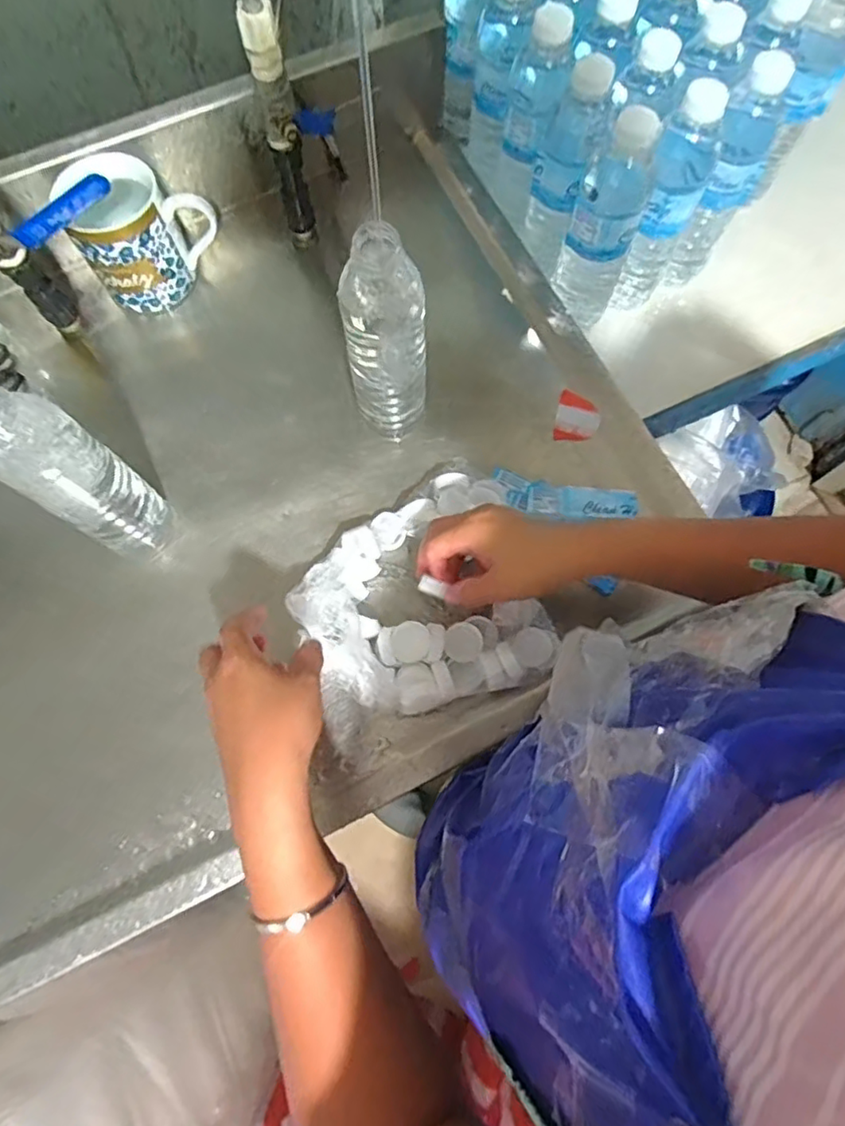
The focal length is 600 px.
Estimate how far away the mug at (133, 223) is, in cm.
55.9
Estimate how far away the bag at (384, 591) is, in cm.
49.7
